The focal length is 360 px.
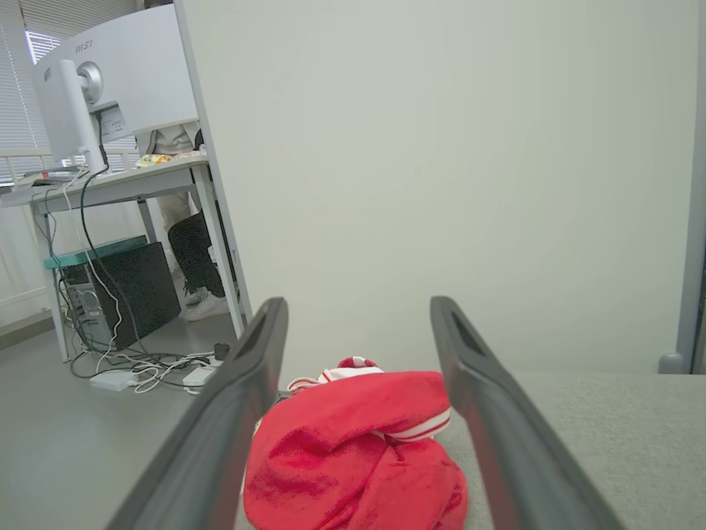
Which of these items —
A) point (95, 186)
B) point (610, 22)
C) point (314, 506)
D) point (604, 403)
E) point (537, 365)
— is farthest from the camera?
point (95, 186)

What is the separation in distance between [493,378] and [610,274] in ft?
2.407

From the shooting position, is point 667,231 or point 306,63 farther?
point 306,63

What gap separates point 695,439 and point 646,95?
0.545m

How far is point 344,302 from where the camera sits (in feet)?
2.894

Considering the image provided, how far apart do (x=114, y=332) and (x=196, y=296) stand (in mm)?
659

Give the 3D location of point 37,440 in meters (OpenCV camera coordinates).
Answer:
(-1.037, 0.576, 1.136)

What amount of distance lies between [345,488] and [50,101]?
158.2 cm

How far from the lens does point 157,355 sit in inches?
63.52

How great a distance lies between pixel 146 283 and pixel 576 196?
1.719 metres

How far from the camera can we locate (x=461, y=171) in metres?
0.705

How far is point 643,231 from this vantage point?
24.13 inches

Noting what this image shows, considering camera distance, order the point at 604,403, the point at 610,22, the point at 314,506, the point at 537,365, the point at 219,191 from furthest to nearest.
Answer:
the point at 219,191, the point at 537,365, the point at 610,22, the point at 604,403, the point at 314,506

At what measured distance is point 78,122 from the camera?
1.183 m

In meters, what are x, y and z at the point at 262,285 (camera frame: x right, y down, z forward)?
(-0.242, 0.057, 0.964)

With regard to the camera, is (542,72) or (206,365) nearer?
(542,72)

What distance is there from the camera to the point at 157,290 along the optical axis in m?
1.729

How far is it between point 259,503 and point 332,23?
805 mm

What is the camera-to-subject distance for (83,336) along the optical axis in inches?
66.40

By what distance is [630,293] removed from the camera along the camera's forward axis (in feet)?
2.109

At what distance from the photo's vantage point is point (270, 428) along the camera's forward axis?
10.52 inches

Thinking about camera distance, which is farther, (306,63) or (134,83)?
(134,83)

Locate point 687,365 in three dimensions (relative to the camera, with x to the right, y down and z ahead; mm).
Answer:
(643, 192, 632)
